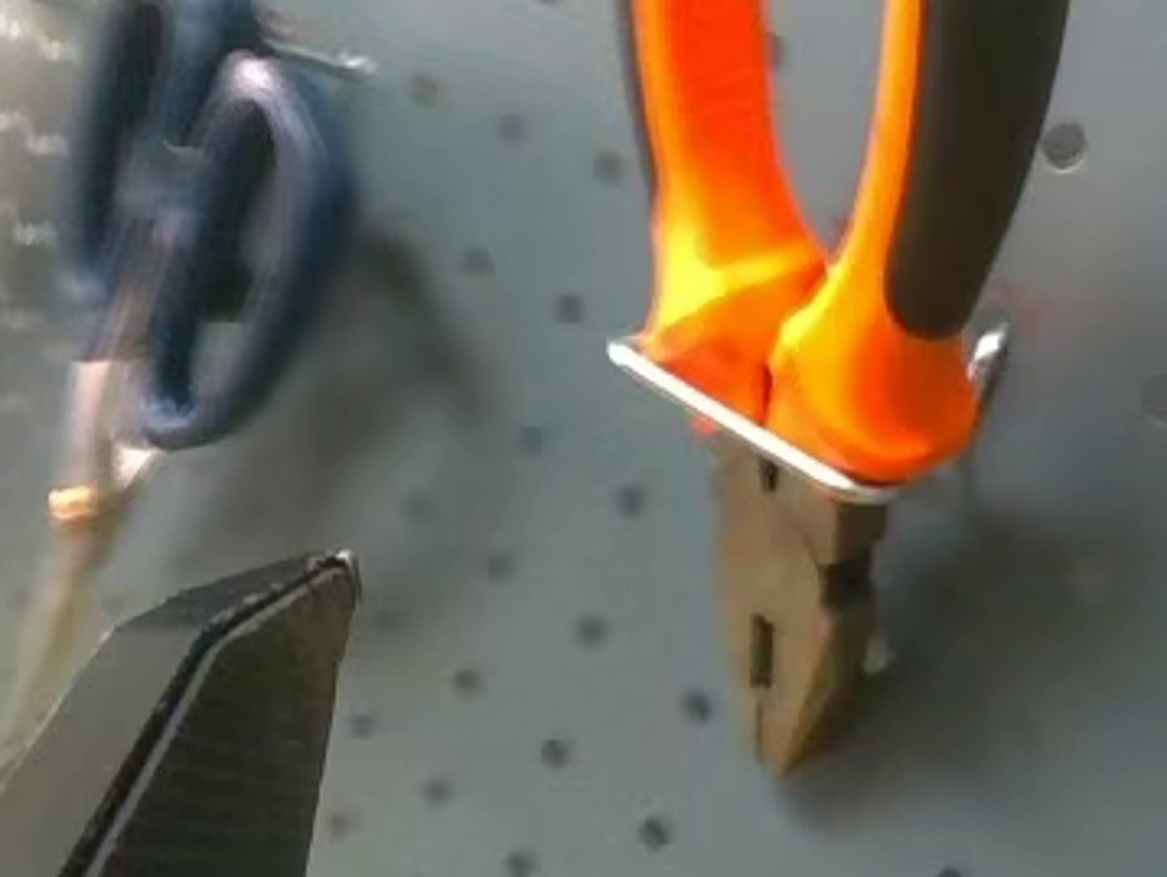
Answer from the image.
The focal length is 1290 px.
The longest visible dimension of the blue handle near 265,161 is 0.07 metres.
